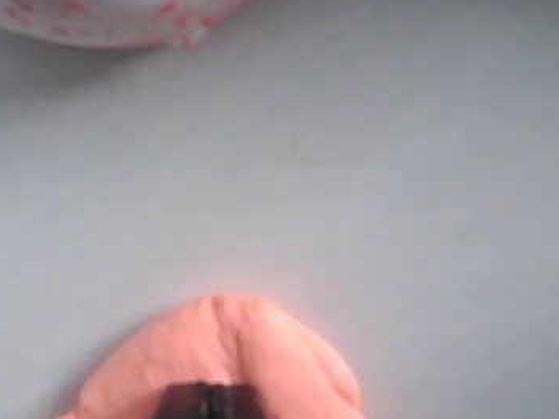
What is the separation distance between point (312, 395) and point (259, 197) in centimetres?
2.8

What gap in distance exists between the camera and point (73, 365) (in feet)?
0.35

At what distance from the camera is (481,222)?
11.0 cm

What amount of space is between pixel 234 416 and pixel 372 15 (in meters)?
0.06

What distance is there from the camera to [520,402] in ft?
0.38

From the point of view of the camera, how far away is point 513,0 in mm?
106

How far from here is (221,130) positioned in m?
0.10

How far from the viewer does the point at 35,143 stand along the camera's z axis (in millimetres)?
103

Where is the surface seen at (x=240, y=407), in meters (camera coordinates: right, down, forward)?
(-0.005, 0.027, 0.105)

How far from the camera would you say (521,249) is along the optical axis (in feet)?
0.36

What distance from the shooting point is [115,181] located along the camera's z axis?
0.344ft

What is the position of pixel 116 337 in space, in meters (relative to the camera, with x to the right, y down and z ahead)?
(-0.023, 0.018, 0.108)

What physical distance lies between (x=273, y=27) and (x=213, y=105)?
1.3cm

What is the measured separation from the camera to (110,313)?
0.352 feet

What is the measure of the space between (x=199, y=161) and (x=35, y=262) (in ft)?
0.09

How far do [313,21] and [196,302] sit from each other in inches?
1.61

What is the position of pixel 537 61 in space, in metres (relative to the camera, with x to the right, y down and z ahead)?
(0.034, -0.019, 0.107)
